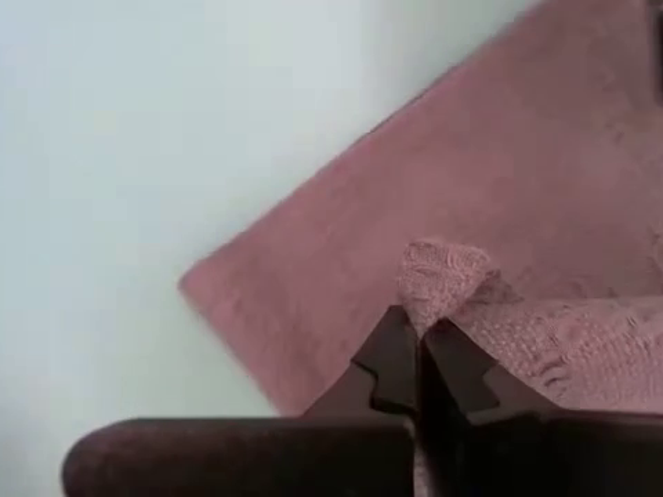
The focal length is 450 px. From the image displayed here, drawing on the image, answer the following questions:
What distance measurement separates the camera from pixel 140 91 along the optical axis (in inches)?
7.80

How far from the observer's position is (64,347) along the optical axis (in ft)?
0.60

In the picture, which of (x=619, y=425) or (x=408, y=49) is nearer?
(x=619, y=425)

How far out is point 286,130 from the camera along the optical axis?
0.20 m

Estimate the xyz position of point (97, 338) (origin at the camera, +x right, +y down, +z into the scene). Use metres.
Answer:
(-0.092, 0.036, 0.182)

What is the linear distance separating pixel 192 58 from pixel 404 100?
0.310 feet

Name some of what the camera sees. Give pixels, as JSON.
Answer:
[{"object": "towel", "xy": [445, 278]}]

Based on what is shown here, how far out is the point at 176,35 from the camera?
0.20 meters

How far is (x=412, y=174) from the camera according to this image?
186 millimetres

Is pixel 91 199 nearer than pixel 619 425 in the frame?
No

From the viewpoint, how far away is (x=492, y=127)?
188mm

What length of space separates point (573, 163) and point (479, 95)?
1.95 inches

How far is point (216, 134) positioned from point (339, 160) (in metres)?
0.05

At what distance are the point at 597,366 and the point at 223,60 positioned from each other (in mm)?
187

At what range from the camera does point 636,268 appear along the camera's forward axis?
176 millimetres

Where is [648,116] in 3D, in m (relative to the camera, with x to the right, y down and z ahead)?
(0.136, -0.057, 0.182)

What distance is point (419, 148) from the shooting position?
7.40 inches
